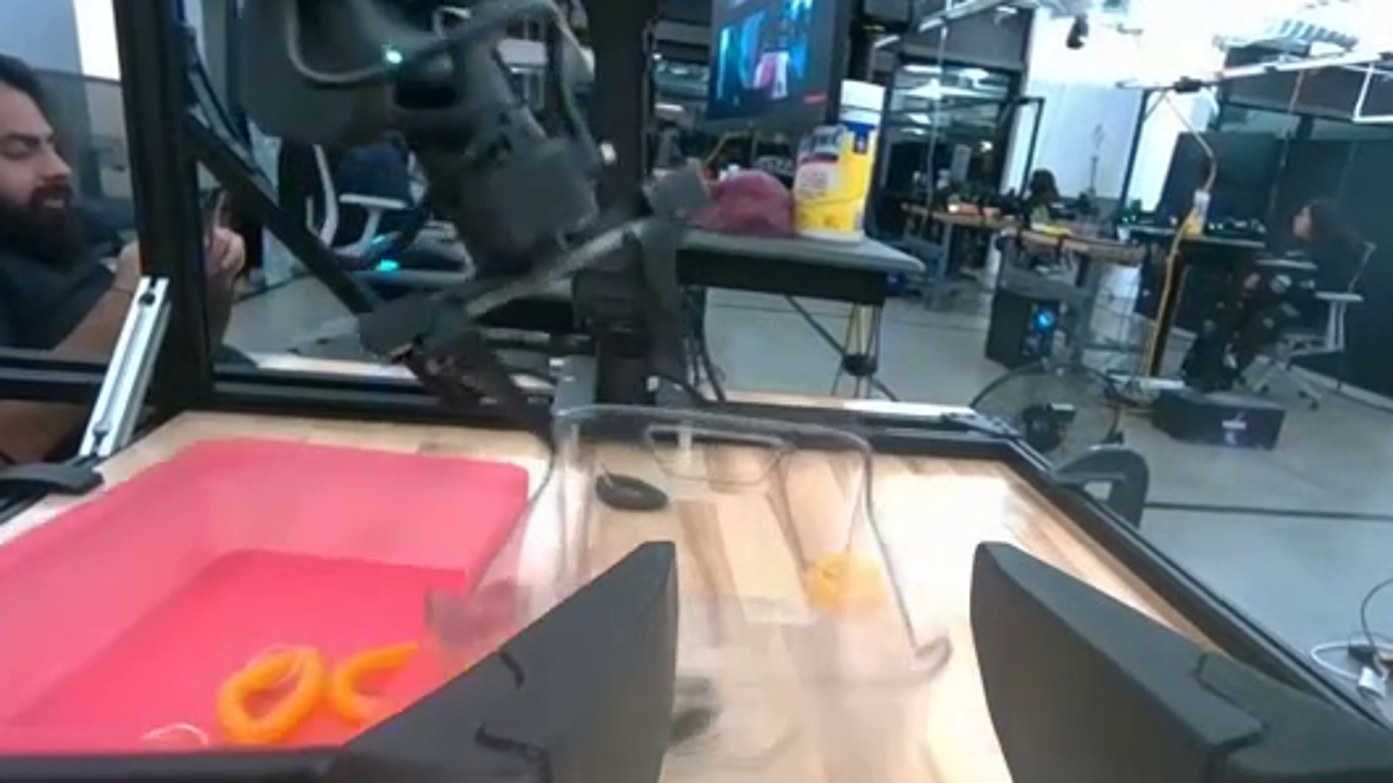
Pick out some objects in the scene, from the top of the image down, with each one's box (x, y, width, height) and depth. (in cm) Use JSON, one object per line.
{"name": "yellow object", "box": [794, 81, 89, 161], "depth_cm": 115.8}
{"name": "black oval object", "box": [594, 473, 76, 39], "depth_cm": 63.1}
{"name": "yellow object", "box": [804, 554, 79, 58], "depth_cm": 53.9}
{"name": "yellow object", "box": [329, 641, 89, 82], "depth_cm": 37.4}
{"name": "yellow object", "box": [216, 646, 107, 100], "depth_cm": 39.1}

